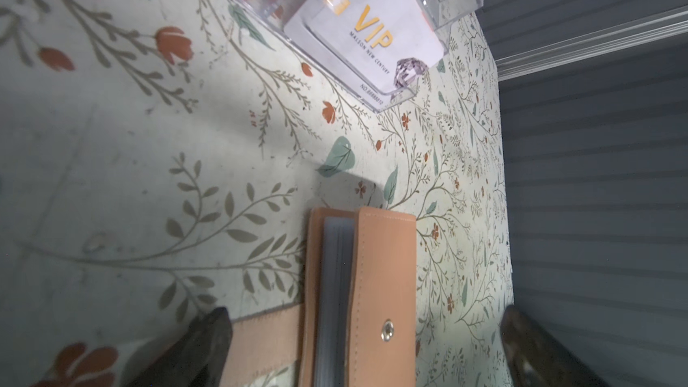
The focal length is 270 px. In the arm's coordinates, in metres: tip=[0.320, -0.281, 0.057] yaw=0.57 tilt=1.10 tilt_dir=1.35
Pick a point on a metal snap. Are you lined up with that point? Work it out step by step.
Metal snap: pixel (386, 335)
Spot straight below the gripper: (278, 304)
Gap right in the picture ≈ 0.040 m
Gap up in the picture ≈ -0.016 m
Picture right, in the arm's axes = (cos(yaw), sin(yaw)) = (cos(0.57), sin(0.57)) = (0.842, 0.540)
Picture up, in the arm's axes = (-sin(yaw), cos(yaw)) = (-0.540, 0.842)
Move = gap right × picture right + gap up × picture up = 0.040 × (0.842, 0.540) + (-0.016) × (-0.540, 0.842) = (0.042, 0.008) m
Target = tip + move = (0.320, -0.281) + (0.042, 0.008) = (0.362, -0.273) m
Distance to move = √(0.042² + 0.008²) = 0.043 m
Lined up (within 0.02 m)? 0.043 ≥ 0.02, so no
